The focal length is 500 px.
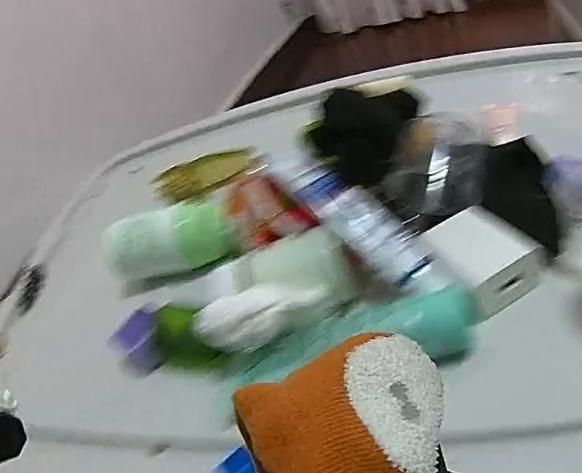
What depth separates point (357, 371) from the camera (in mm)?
94

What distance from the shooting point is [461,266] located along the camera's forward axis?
21.1 cm

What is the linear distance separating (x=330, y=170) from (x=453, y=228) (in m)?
0.07

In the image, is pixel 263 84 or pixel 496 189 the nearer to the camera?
pixel 496 189

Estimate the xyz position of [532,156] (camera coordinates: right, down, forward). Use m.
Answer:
(0.131, -0.049, 0.250)

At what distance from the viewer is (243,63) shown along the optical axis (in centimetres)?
154.0

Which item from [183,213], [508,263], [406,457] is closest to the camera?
[406,457]

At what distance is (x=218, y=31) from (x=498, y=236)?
4.572 ft

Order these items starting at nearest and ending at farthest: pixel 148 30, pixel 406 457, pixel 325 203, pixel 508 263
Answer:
pixel 406 457, pixel 508 263, pixel 325 203, pixel 148 30

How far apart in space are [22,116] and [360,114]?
76.1 cm

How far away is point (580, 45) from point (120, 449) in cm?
48.4

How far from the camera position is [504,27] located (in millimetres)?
1514

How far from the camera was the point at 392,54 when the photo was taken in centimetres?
161.5

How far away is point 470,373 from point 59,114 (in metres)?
0.89

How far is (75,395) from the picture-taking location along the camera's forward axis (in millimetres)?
287

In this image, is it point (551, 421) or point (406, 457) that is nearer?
point (406, 457)

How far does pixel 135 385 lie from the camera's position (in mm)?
270

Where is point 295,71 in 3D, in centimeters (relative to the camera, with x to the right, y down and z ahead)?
(0.0, -63.1, 181.0)

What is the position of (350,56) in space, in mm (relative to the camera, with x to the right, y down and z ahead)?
(197, -669, 1731)

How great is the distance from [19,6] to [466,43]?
1.31 meters

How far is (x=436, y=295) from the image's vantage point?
193mm

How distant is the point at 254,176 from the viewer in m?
0.26

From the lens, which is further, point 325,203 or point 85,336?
point 85,336
